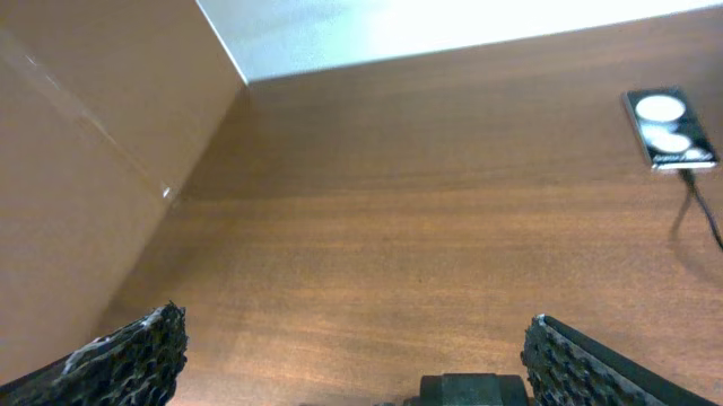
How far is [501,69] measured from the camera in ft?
2.34

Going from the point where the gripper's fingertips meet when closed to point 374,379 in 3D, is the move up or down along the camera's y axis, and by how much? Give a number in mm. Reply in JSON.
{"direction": "down", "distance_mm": 161}

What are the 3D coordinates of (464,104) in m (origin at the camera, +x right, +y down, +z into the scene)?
(0.188, -0.182, 0.671)

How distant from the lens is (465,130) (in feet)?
2.05

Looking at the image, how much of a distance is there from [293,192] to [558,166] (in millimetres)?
418

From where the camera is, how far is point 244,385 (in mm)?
437

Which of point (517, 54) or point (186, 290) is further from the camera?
point (517, 54)

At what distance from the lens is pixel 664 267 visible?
40.0cm

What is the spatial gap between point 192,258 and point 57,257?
0.18 meters

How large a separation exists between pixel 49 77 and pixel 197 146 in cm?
28.6

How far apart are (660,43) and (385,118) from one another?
50.1 centimetres

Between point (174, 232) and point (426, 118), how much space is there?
1.624ft

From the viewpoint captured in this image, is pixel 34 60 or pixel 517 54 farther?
pixel 517 54

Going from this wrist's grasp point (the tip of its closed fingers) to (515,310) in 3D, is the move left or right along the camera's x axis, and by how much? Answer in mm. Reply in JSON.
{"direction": "right", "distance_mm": 174}

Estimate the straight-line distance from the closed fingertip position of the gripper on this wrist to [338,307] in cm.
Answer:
39.0

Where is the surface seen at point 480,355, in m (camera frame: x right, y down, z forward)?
(0.127, 0.163, 0.392)

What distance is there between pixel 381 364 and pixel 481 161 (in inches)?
13.23

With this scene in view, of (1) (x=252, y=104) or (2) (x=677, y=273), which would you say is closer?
(2) (x=677, y=273)

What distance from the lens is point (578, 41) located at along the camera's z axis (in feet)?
2.31

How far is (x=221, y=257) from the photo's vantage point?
579 mm

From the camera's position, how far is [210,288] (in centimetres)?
54.6

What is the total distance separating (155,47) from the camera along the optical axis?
0.70 metres

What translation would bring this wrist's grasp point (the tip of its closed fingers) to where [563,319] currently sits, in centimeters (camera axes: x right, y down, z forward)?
(21.8, 9.2, 29.8)

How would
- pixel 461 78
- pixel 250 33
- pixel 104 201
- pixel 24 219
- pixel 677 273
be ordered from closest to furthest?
1. pixel 677 273
2. pixel 24 219
3. pixel 104 201
4. pixel 461 78
5. pixel 250 33

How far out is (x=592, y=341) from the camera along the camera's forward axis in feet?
0.25

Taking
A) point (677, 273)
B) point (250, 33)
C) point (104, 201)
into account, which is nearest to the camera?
point (677, 273)

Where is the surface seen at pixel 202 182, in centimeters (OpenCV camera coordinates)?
(-31.5, -4.3, 72.3)
